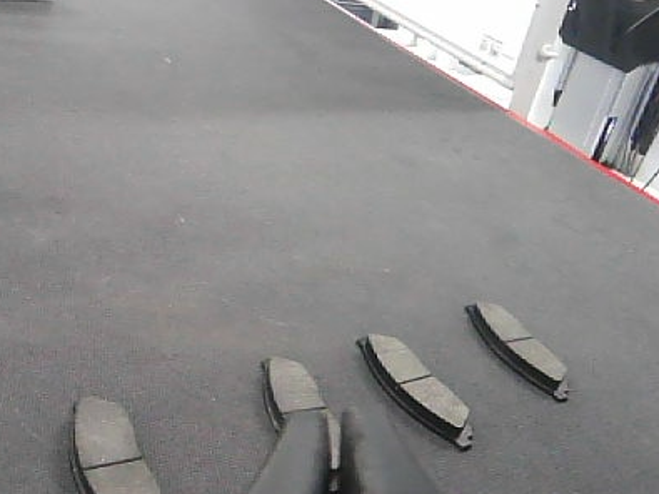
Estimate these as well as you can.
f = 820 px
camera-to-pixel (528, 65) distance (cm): 121.5
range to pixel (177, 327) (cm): 56.4
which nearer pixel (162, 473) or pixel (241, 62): pixel (162, 473)
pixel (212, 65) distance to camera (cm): 107.1
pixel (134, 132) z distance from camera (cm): 82.8
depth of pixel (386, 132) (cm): 100.5
